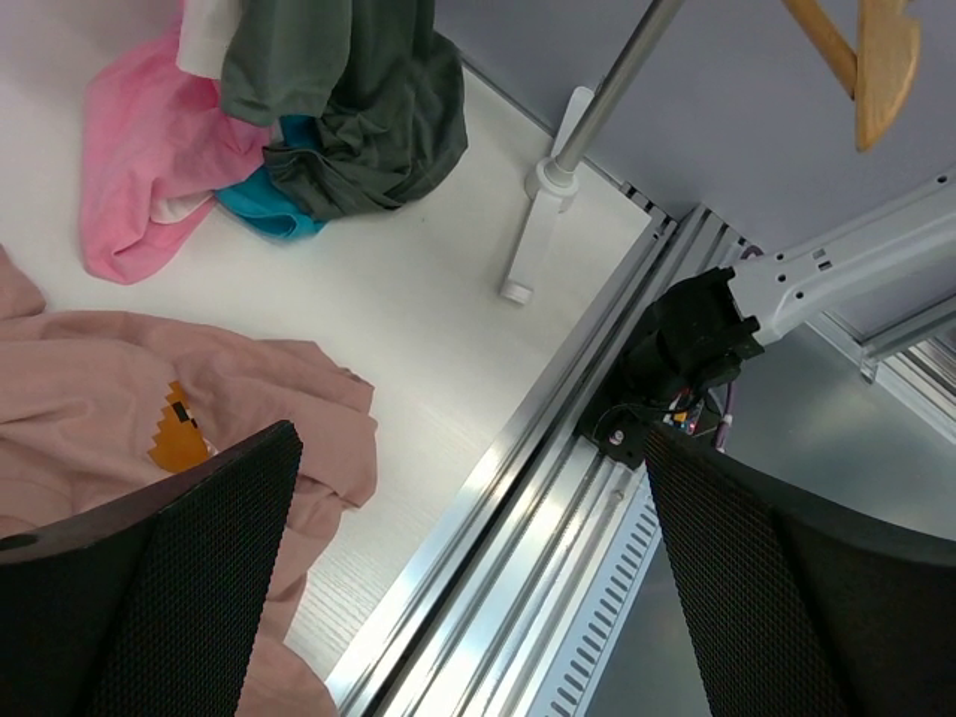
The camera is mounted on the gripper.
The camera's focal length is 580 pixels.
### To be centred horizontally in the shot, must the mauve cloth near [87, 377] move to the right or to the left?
right

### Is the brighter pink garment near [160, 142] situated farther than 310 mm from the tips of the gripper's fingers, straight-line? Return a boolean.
true

